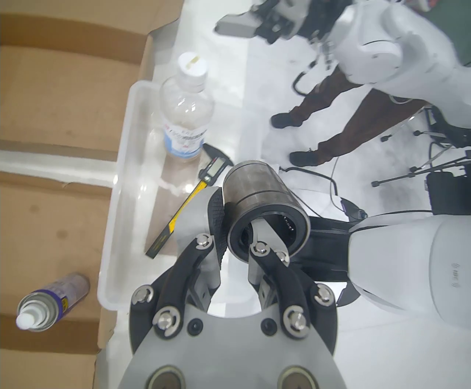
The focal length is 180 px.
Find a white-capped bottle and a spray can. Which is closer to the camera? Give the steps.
White-capped bottle: pixel (187, 107), depth ~ 20.2 cm
Spray can: pixel (48, 304), depth ~ 17.3 cm
Depths: 17.3 < 20.2
Answer: spray can
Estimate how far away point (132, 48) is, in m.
0.295
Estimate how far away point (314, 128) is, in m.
1.403
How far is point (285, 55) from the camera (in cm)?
144.3
